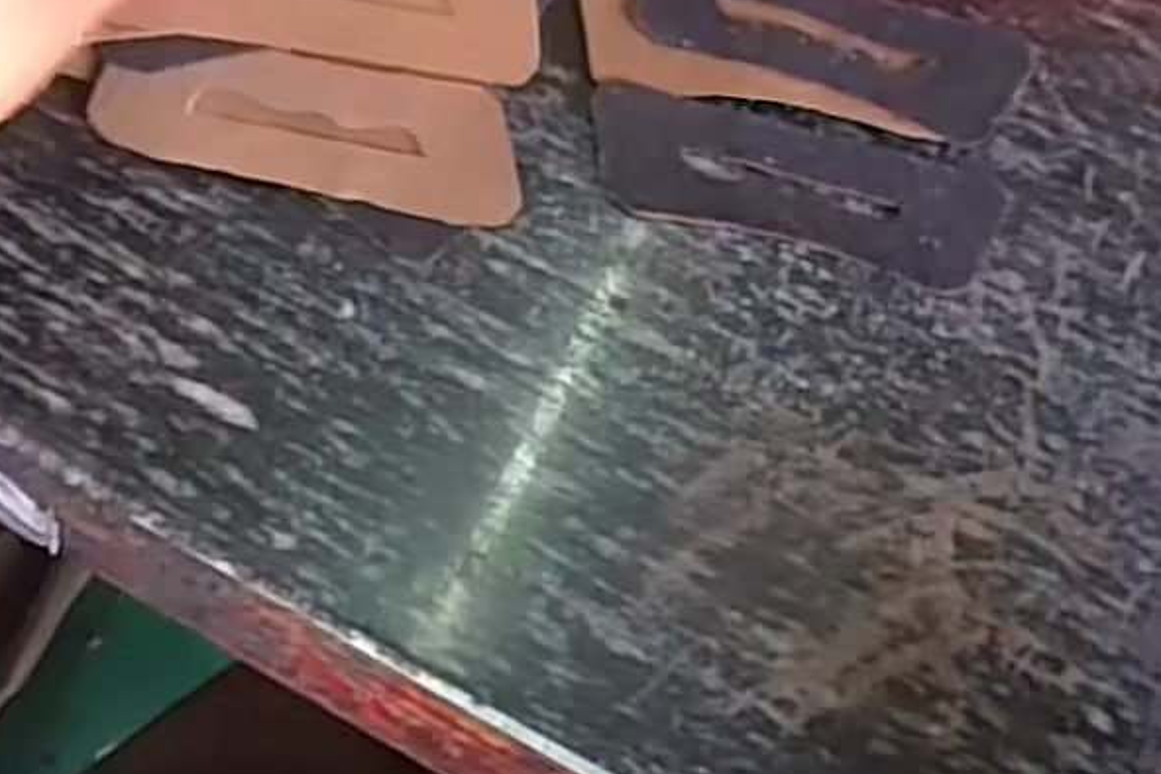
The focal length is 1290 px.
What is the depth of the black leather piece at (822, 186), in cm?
38.3
